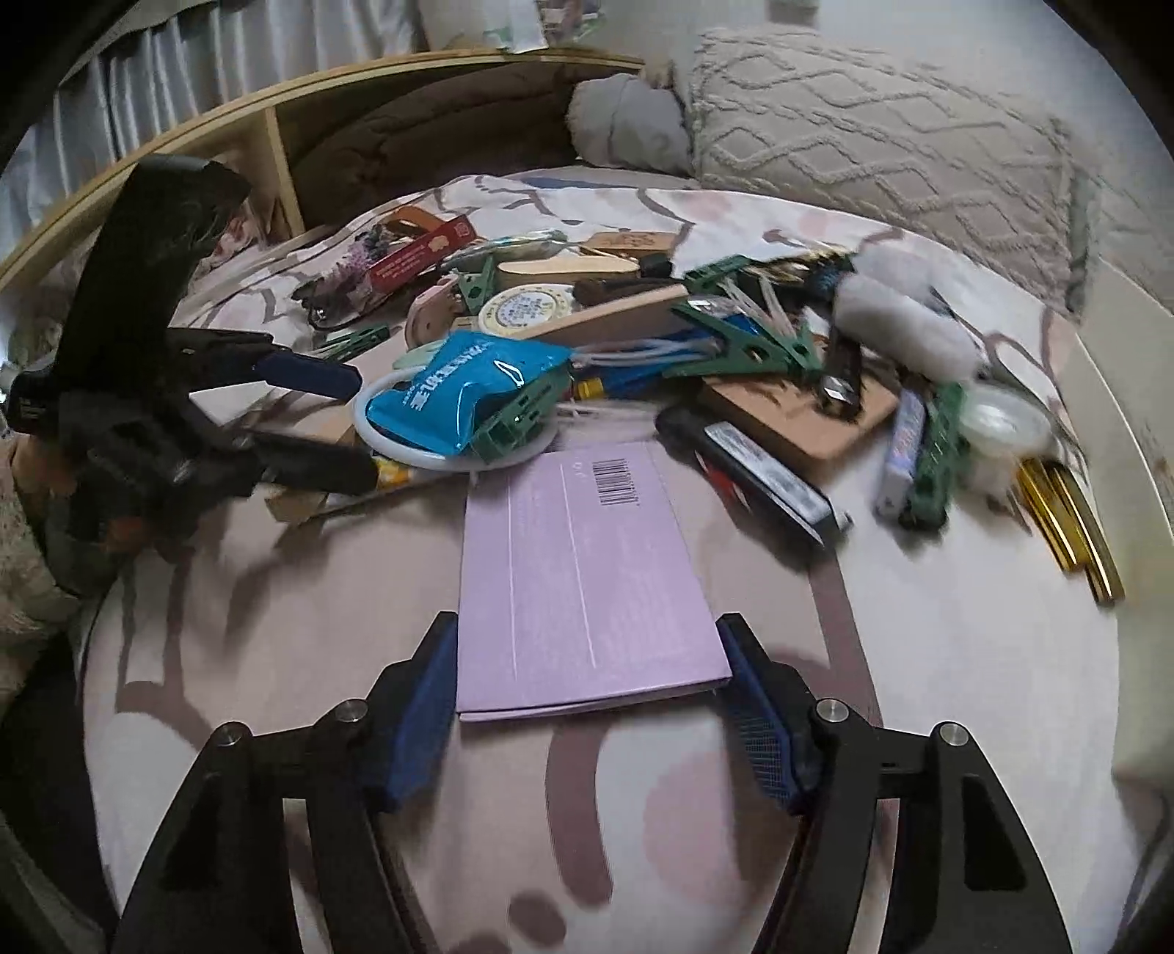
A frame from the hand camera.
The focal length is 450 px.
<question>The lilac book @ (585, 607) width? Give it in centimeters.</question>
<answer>approx. 6.2cm</answer>
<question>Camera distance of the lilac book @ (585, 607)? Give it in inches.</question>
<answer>approx. 4.4in</answer>
